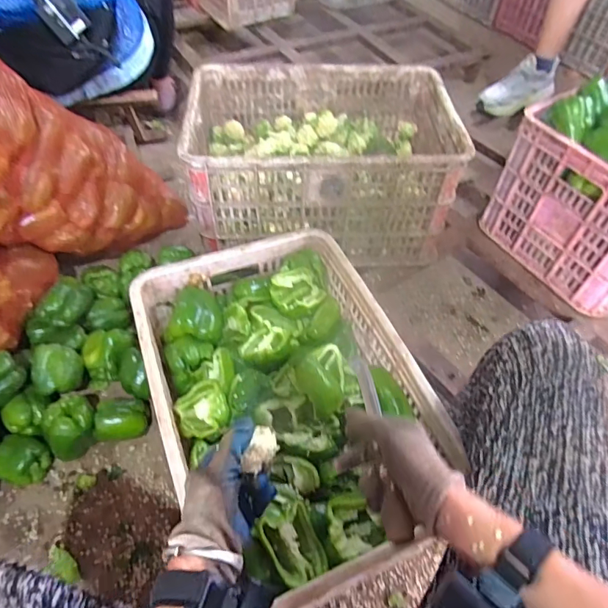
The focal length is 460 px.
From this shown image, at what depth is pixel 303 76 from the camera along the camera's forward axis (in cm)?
99.2

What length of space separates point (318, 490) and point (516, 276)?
2.174 feet

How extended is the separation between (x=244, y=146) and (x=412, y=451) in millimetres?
826

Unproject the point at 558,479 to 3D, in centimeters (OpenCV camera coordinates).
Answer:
(22.2, 15.3, 39.9)

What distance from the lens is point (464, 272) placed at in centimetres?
113.3

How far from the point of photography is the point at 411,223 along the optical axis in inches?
36.14

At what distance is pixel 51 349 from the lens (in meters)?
0.836

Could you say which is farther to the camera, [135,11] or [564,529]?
[135,11]

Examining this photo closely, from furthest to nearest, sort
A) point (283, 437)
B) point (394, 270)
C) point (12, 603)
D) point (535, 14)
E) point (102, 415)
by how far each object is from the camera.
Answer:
point (535, 14) > point (394, 270) > point (102, 415) > point (283, 437) > point (12, 603)

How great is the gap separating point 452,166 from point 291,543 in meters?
0.651

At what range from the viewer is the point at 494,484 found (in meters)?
0.417

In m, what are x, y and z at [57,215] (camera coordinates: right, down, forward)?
(-0.481, -0.173, 0.893)

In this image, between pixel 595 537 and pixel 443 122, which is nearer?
pixel 595 537

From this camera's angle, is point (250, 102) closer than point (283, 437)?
No

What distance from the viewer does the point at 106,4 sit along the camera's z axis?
3.233ft

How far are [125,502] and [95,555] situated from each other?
86 millimetres

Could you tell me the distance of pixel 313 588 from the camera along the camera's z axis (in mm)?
483

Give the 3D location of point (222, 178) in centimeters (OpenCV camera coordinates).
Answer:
(-14.6, -22.4, 81.4)

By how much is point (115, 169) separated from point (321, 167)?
485 millimetres

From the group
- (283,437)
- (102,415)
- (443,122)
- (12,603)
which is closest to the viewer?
(12,603)

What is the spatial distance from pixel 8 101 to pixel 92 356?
0.460 metres

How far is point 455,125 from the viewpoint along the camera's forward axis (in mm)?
860

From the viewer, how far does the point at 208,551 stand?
381 millimetres
